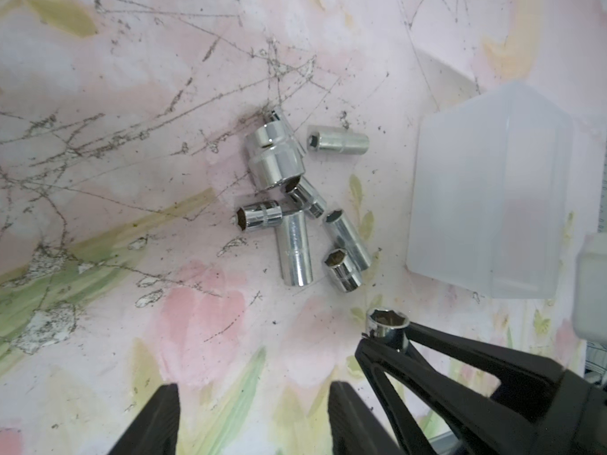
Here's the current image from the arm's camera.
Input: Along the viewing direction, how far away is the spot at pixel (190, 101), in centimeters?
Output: 16.7 centimeters.
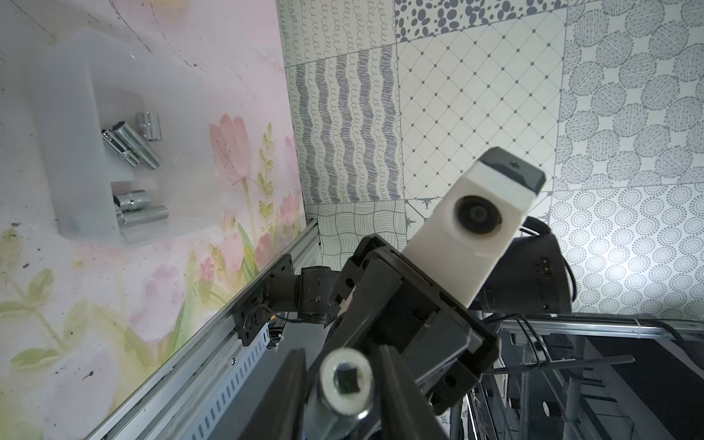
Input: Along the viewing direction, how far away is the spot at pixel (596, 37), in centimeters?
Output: 54.2 centimeters.
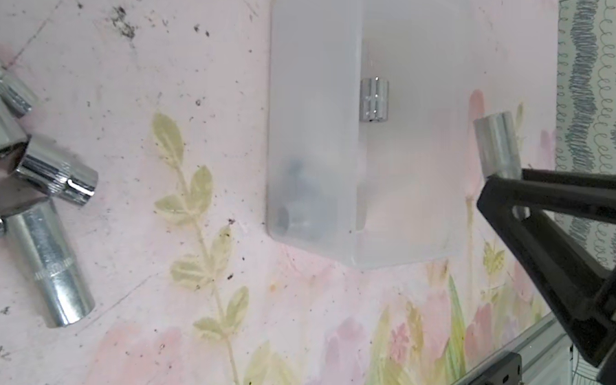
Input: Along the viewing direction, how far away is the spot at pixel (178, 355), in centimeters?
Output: 23.1 centimeters.
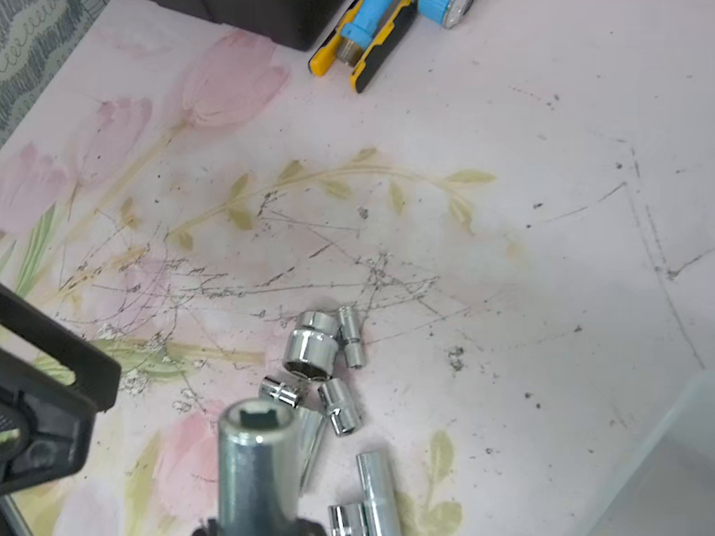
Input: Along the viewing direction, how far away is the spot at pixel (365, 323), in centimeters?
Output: 31.1 centimeters.
